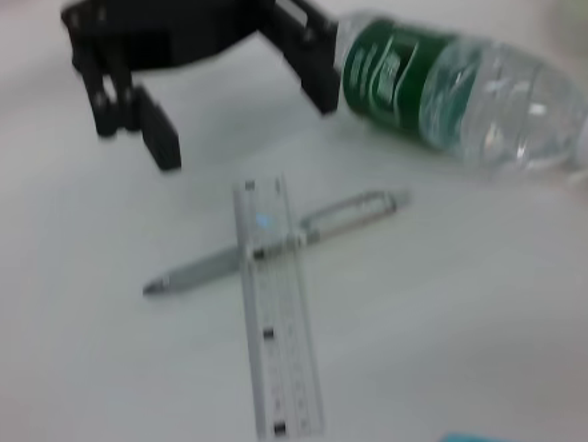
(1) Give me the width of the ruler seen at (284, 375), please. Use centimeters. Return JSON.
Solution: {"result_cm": 3}
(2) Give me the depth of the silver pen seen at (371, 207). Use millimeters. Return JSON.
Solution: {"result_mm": 416}
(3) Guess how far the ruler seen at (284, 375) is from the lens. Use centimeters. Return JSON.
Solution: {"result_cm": 36}
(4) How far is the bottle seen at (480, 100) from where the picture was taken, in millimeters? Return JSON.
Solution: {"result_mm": 398}
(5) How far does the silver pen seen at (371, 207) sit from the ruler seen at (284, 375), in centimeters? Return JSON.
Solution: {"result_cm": 10}
